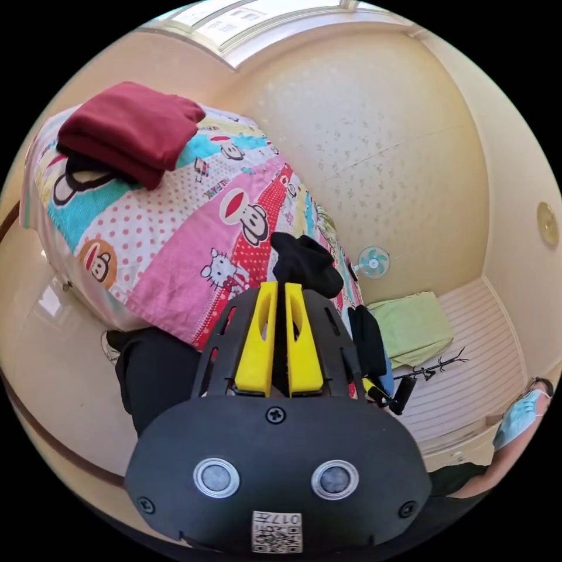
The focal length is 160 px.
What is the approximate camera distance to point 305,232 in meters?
0.907

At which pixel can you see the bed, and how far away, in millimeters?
(175,233), 247 millimeters

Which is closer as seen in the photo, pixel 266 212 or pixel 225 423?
pixel 225 423

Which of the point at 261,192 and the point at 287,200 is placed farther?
the point at 287,200

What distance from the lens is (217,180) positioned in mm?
426

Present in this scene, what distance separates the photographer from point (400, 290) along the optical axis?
86.89 inches

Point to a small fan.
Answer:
(372, 261)

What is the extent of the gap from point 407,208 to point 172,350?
219.8cm

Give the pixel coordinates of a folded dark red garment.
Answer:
(132, 128)

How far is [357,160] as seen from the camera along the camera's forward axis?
1227mm

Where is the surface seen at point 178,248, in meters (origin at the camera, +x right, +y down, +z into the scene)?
(-0.180, -0.066, 0.246)

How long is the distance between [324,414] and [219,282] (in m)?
0.278

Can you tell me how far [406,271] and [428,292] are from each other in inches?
26.44

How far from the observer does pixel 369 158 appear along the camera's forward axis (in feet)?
3.886

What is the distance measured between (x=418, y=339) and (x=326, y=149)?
253.5cm

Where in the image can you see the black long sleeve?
[305, 263]

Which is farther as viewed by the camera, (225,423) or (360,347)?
(360,347)

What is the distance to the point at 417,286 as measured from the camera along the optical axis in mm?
2091

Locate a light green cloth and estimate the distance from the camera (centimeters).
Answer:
[413,328], 186.7 centimeters

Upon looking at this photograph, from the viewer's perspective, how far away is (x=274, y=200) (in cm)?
70.9

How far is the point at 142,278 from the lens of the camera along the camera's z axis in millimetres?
194

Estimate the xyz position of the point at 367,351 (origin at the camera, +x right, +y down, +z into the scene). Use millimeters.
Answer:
(398, 305, 688)
